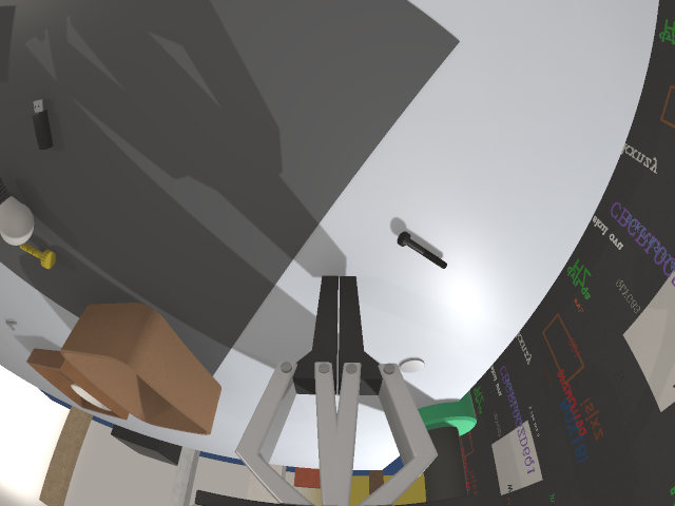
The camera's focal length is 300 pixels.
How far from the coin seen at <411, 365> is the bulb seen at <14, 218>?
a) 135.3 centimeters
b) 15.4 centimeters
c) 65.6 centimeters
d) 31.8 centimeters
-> d
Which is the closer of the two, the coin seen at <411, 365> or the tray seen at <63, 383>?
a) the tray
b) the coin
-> b
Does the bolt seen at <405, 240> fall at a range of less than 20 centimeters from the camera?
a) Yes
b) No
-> a
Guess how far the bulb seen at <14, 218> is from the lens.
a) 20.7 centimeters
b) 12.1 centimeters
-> b
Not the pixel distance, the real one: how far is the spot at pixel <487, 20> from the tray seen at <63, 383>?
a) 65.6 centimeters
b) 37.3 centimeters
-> a
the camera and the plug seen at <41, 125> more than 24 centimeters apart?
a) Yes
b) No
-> b
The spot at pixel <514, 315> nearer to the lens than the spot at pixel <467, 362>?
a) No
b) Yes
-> b
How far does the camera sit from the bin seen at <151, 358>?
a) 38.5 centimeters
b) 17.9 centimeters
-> b
